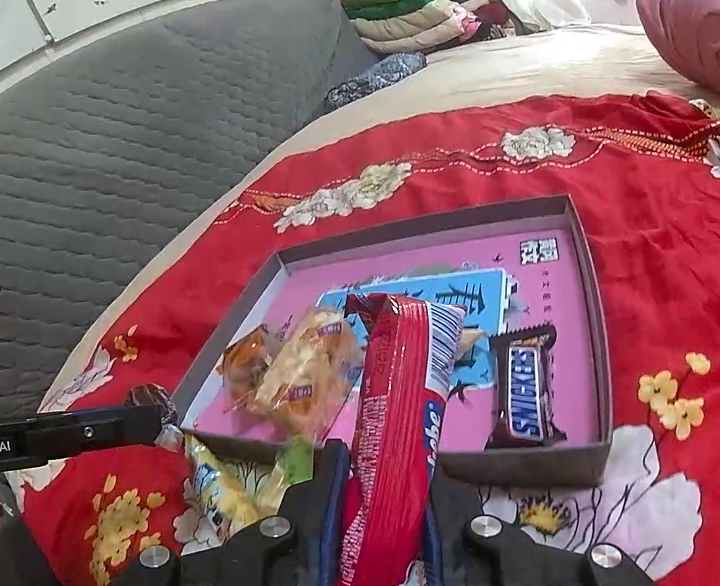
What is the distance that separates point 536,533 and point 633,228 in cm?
24.0

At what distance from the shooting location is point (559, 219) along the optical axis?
29.6 centimetres

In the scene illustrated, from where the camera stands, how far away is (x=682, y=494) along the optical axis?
11.0 centimetres

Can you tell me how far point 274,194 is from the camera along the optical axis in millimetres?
664

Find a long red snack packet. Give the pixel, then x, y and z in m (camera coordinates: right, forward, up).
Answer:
(393, 438), at (0.008, 0.089, -0.034)

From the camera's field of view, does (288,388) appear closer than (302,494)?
No

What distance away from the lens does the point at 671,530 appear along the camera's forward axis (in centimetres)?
10.2

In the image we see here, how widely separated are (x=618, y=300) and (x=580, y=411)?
91 millimetres

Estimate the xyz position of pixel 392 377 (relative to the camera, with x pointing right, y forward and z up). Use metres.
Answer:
(0.008, 0.098, -0.021)

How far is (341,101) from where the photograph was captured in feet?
3.963

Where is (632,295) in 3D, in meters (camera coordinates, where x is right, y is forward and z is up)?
(0.175, 0.214, 0.004)

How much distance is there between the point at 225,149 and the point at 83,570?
3.192ft

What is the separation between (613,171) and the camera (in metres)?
0.323

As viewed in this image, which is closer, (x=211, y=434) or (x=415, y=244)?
(x=211, y=434)

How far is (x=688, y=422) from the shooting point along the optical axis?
138 millimetres

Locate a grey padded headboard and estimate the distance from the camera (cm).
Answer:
(95, 153), 68.1 cm

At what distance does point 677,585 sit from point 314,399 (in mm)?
210

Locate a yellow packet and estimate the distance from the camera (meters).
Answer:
(225, 484), 0.209 meters

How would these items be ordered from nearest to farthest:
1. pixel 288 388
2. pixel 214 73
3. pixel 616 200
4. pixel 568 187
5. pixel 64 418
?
pixel 64 418 → pixel 288 388 → pixel 616 200 → pixel 568 187 → pixel 214 73

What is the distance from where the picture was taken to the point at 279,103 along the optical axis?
113.9cm
